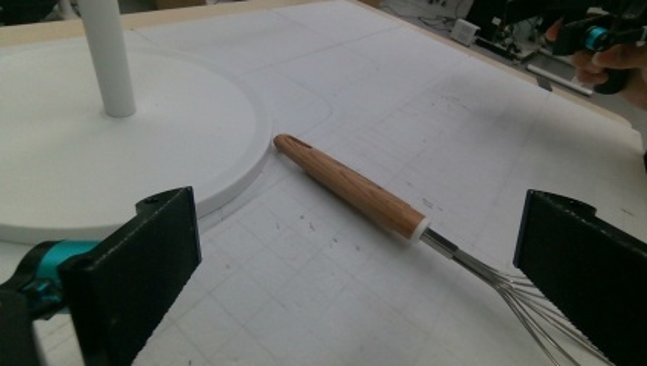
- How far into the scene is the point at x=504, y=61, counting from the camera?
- 105.5 inches.
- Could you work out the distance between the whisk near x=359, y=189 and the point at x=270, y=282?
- 3.1 inches.
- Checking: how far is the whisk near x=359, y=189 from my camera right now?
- 8.2 inches.
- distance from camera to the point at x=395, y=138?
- 11.8 inches.
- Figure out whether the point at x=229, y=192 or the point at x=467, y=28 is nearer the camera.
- The point at x=229, y=192.
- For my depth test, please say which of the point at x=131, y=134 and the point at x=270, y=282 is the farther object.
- The point at x=131, y=134.
